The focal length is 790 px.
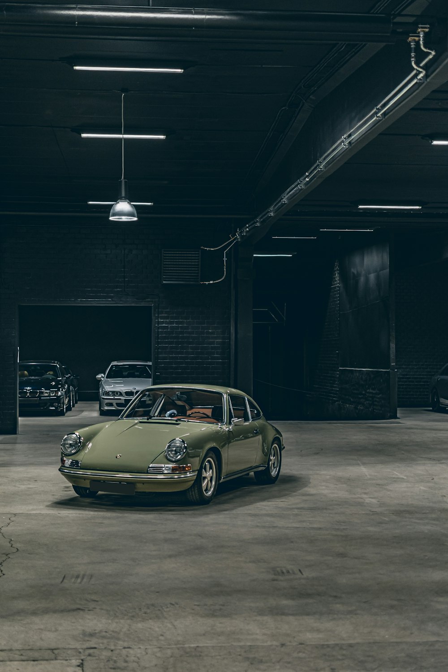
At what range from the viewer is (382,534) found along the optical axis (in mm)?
6867

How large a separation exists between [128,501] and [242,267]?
917 centimetres

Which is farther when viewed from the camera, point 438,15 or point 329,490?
point 329,490

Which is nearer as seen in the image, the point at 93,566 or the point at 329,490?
the point at 93,566

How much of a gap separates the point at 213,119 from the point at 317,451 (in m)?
5.56

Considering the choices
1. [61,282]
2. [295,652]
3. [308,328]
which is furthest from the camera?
[308,328]

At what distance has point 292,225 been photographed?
18.0 meters

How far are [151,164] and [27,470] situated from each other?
5576 millimetres

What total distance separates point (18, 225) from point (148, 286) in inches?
117

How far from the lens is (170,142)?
39.1 ft

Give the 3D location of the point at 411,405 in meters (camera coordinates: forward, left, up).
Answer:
(24.77, -5.87, -2.19)

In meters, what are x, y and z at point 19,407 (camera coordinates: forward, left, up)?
(20.72, 5.36, -1.88)

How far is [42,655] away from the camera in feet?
12.8

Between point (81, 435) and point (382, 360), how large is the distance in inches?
521

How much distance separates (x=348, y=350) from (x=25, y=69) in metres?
15.4

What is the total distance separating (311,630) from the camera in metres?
4.29

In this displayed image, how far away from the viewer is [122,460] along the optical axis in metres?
7.76

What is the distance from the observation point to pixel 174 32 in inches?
256

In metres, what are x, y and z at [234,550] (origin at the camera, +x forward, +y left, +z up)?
(6.17, -0.09, -1.68)

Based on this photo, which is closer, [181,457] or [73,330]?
[181,457]

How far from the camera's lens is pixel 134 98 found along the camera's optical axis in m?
9.88

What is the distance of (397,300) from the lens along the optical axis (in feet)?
82.0

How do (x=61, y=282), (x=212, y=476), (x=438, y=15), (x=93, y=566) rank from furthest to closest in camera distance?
(x=61, y=282), (x=212, y=476), (x=438, y=15), (x=93, y=566)
